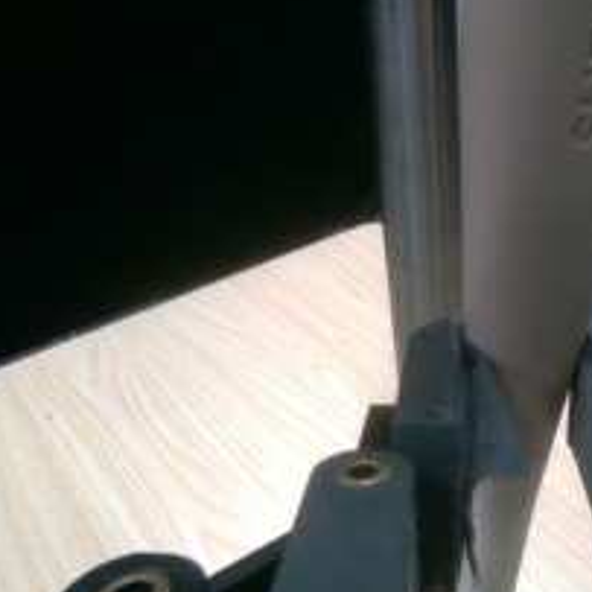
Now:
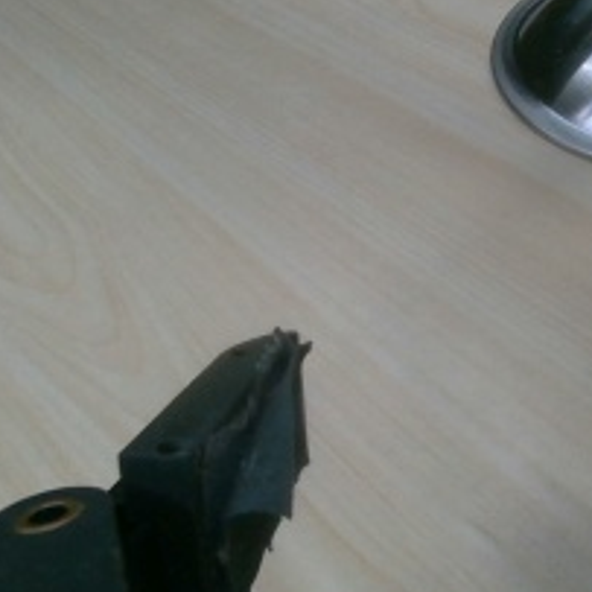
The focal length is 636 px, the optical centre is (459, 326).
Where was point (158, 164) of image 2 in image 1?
out of view
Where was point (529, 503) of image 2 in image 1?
out of view
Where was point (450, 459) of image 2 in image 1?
out of view
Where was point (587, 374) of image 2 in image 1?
out of view
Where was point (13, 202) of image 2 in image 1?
out of view
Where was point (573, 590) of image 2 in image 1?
out of view
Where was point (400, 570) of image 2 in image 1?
out of view
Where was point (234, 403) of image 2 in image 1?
on the gripper
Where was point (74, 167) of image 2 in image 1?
out of view
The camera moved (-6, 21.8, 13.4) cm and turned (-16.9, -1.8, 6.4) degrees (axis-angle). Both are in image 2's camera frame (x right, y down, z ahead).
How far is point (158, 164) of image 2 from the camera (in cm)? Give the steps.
In image 1: out of view, so can't triangulate
Estimated depth ≈ 22.8 cm
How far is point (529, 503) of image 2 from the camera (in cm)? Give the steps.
In image 1: out of view, so can't triangulate
Estimated depth ≈ 14.4 cm
